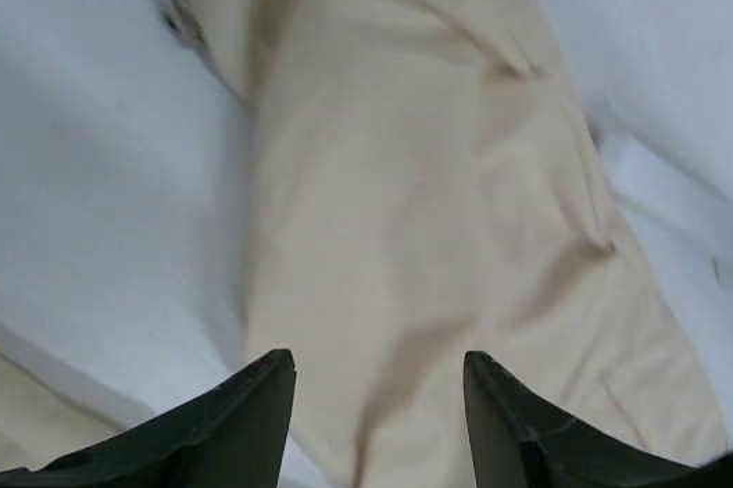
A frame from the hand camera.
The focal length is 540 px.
Fingertips: closer than 10 inches to the cloth at (439, 219)?
A: No
B: Yes
B
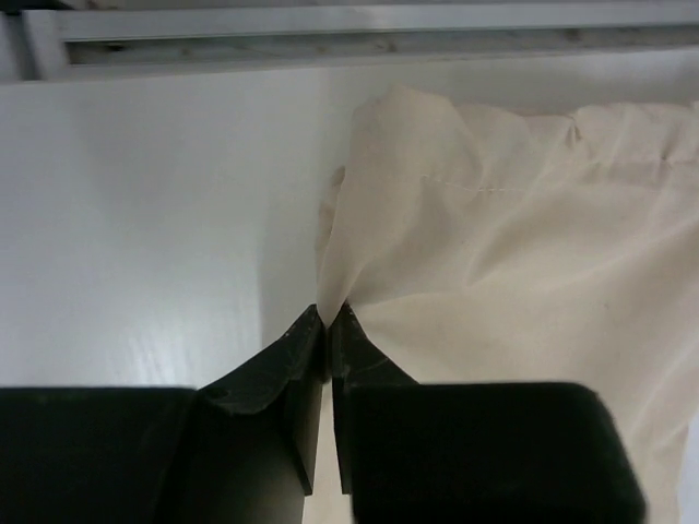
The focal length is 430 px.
Fingertips: closer than 6.6 inches to the cloth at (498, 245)?
A: Yes
B: No
A
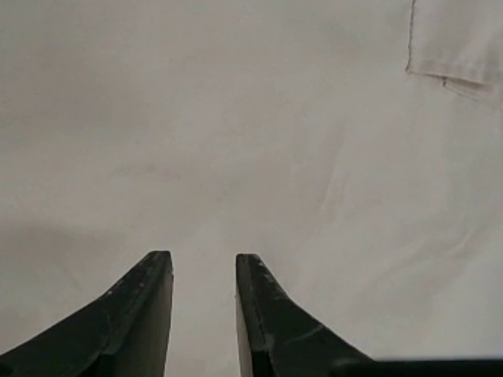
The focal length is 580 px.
Fingertips: closer than 2.6 inches to the cloth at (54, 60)?
A: Yes
B: No
B
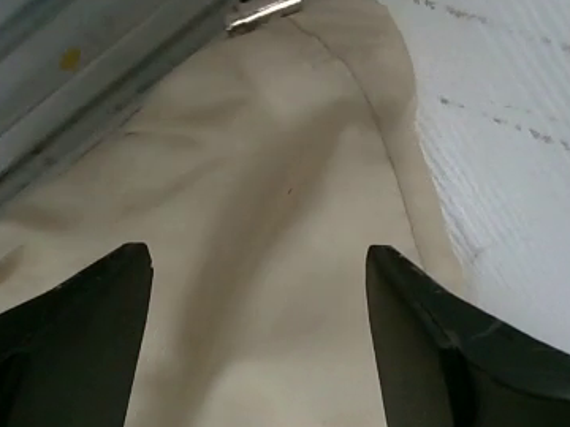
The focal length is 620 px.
Fingertips: closer than 6 inches to the cloth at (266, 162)?
A: Yes
B: No
A
